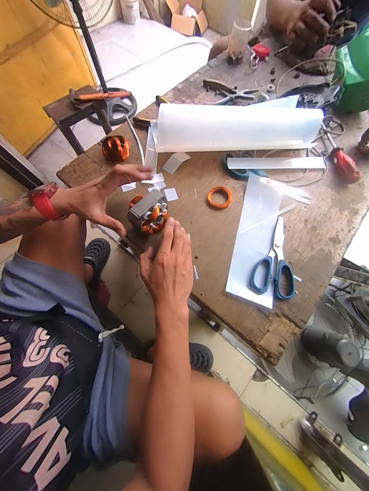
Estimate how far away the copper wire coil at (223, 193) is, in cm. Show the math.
Edge pixels: (206, 198), (232, 198)
Actual size parallel to the image plane ≈ 6.0 cm
Apparent size = 232 - 206 = 26 px
Focal length ≈ 170 px
Depth = focal length * actual size / apparent size = 170 * 6.0 / 26 = 39.2 cm
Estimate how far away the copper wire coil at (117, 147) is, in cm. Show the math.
Edge pixels: (115, 135), (115, 163)
Actual size parallel to the image plane ≈ 7.1 cm
Apparent size = 163 - 135 = 28 px
Depth = focal length * actual size / apparent size = 170 * 7.1 / 28 = 43.1 cm
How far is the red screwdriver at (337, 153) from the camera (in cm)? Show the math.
Edge pixels: (321, 126), (360, 175)
Actual size parallel to the image plane ≈ 16.2 cm
Apparent size = sqrt((360 - 321)^2 + (175 - 126)^2) = 63 px
Depth = focal length * actual size / apparent size = 170 * 16.2 / 63 = 43.7 cm
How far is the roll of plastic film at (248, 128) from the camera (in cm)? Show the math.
Edge pixels: (154, 131), (322, 122)
Actual size parallel to the image plane ≈ 40.0 cm
Apparent size = sqrt((322 - 154)^2 + (131 - 122)^2) = 168 px
Depth = focal length * actual size / apparent size = 170 * 40.0 / 168 = 40.5 cm
